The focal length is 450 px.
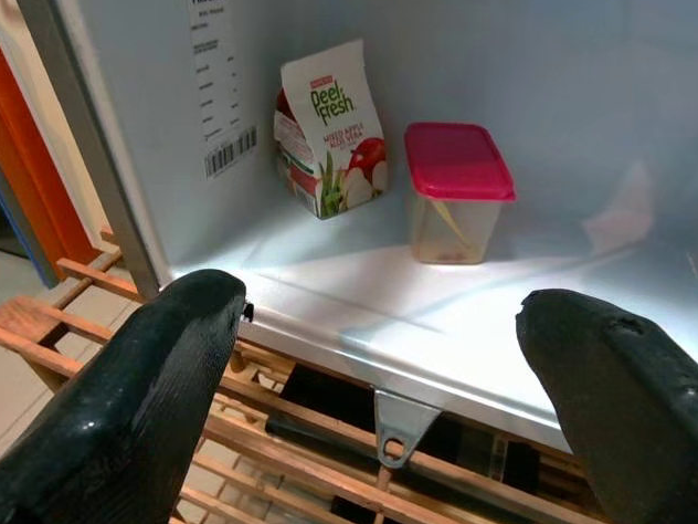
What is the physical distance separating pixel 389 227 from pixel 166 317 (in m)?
0.276

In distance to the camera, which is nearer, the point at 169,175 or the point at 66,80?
the point at 66,80

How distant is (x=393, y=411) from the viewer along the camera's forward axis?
264 millimetres

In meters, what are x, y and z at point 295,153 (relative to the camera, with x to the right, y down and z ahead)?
(-0.039, -0.079, 0.326)

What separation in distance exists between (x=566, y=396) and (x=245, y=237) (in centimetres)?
27.2

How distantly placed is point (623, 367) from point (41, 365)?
0.348 meters

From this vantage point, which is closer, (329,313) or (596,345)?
(596,345)

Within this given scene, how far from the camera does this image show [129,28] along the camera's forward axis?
0.212 m

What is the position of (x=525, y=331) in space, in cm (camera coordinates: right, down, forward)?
(3.9, 1.5, 9.9)

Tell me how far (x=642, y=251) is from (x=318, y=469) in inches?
10.90

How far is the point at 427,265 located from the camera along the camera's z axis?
0.313 m

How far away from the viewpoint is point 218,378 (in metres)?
0.093

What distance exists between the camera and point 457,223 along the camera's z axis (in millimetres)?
284

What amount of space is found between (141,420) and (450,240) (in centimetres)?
25.7

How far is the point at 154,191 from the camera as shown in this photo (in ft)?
0.857

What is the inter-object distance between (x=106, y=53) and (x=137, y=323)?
0.189 metres

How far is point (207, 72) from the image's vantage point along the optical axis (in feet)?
0.882

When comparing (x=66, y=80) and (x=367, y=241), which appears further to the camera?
(x=367, y=241)

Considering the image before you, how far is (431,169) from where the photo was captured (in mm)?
284

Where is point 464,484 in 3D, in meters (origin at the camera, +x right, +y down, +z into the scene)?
(0.062, 0.120, 0.243)

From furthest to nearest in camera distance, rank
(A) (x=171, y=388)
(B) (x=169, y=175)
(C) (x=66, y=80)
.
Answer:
(B) (x=169, y=175) → (C) (x=66, y=80) → (A) (x=171, y=388)

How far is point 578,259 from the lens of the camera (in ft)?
1.062

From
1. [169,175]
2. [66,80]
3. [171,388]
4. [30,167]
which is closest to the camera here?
[171,388]
